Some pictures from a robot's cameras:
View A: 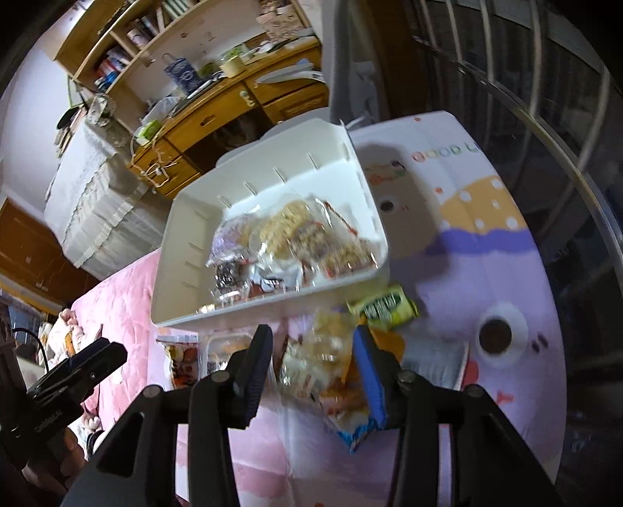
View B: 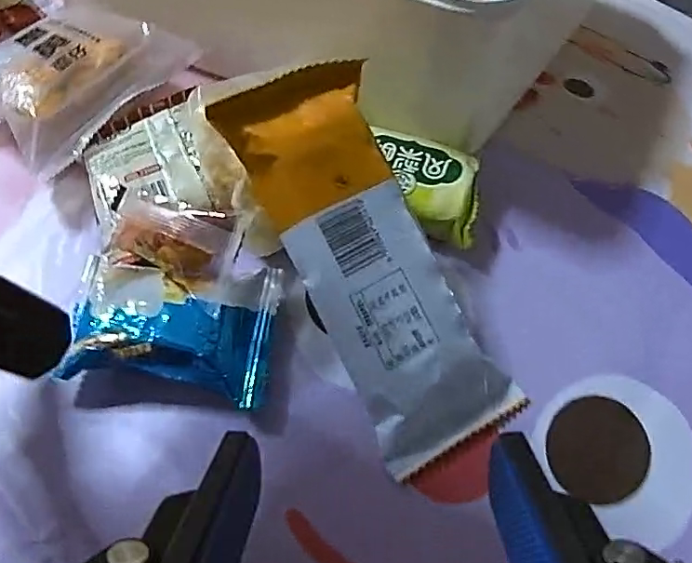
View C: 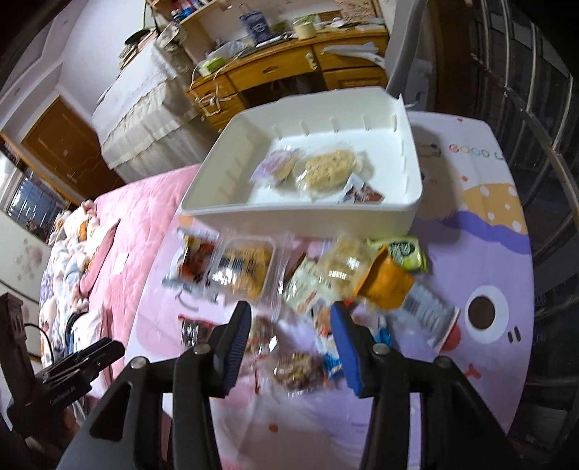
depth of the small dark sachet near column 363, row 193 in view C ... 27.7 cm
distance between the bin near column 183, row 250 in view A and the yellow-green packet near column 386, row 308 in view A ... 33.2 cm
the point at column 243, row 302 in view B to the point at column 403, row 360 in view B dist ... 5.7 cm
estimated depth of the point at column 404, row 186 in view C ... 27.1 cm
